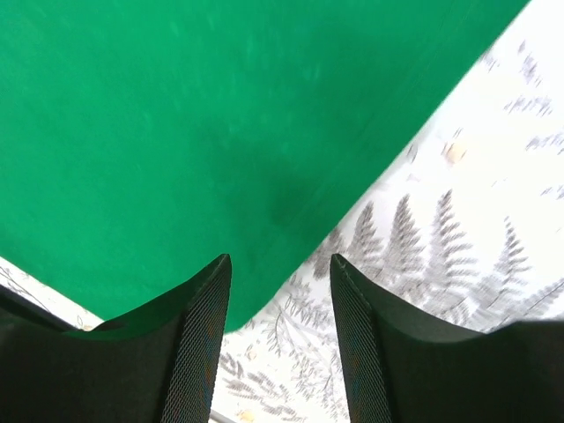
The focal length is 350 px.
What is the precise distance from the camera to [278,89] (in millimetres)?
158

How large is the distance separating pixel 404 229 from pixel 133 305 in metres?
0.18

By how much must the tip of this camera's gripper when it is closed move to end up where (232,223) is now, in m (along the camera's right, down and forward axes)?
(-0.027, -0.015, 0.044)

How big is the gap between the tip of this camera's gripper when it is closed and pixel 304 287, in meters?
0.06

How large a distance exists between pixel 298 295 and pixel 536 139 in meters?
0.14

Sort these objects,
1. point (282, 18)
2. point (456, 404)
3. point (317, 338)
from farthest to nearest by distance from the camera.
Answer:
point (317, 338)
point (282, 18)
point (456, 404)

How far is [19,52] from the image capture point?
0.568ft

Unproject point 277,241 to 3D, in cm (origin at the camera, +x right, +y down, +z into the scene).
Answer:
(-0.3, 1.4, 19.3)

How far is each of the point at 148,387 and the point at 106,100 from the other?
0.525 ft

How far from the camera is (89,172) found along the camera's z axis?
196mm

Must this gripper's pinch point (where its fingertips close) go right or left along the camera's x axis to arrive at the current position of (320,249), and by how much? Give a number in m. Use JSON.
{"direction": "right", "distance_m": 0.022}

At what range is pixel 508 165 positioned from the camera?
0.15 metres

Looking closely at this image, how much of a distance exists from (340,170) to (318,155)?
0.51 inches

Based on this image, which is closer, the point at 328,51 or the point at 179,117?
the point at 328,51

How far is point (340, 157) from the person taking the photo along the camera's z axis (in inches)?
6.52

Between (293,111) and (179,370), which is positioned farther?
(293,111)

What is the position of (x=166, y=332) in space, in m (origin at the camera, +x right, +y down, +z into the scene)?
(-0.023, 0.023, 0.069)

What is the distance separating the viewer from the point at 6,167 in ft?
0.68

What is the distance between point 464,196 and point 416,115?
0.150 feet

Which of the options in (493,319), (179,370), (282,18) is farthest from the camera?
(493,319)

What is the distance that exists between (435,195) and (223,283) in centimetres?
10.8

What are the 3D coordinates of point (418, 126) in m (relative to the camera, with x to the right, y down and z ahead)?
(0.060, -0.040, 0.153)

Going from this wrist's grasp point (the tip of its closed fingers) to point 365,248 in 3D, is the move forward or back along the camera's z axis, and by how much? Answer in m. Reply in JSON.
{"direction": "forward", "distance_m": 0.035}

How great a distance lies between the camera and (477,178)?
15.8 cm

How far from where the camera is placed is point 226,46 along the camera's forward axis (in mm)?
154

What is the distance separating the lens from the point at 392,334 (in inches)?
2.56

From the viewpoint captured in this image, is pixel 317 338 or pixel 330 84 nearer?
pixel 330 84
